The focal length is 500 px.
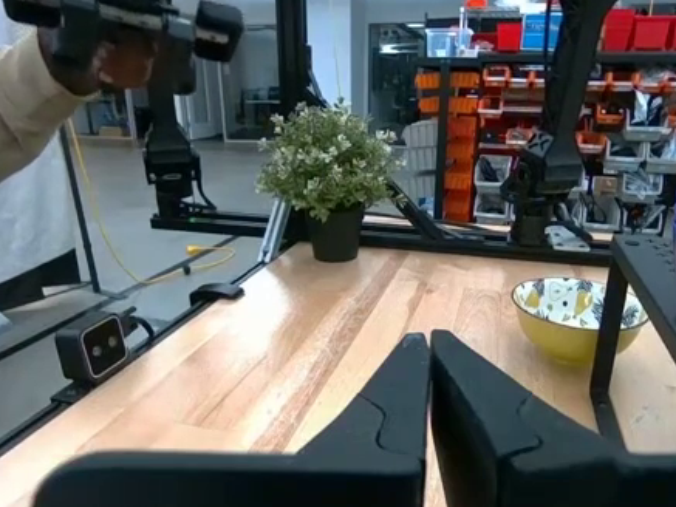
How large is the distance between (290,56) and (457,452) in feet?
2.463

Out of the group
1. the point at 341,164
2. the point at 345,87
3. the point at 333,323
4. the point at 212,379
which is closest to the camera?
the point at 212,379

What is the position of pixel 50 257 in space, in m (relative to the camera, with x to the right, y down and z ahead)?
(-1.388, 0.020, 2.520)

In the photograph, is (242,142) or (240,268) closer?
(240,268)

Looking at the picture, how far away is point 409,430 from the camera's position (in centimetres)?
6.2

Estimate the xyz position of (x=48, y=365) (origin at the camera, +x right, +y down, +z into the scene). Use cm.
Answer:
(-113.2, 44.2, 203.3)

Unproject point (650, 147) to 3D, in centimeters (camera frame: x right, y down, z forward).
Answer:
(149.3, -50.8, 228.1)

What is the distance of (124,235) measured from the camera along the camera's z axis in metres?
3.252

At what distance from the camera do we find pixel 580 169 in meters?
0.678

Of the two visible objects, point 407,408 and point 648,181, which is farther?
point 648,181

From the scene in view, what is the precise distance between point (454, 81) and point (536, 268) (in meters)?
2.733

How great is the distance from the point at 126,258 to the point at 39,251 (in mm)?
587

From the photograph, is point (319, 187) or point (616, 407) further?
point (319, 187)

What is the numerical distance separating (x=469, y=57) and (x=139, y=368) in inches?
121.56

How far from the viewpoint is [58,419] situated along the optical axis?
39.6cm

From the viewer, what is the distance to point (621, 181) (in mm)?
2337

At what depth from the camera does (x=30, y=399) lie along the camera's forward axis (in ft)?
5.941

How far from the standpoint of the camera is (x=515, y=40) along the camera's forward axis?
8.939 ft

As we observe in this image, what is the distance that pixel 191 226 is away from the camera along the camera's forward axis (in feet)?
2.990

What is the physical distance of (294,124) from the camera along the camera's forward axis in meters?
0.659

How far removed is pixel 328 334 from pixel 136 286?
2593mm

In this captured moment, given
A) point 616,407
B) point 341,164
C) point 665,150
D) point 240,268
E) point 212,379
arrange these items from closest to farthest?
point 616,407
point 212,379
point 341,164
point 240,268
point 665,150

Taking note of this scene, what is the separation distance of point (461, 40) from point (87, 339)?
336.5 cm
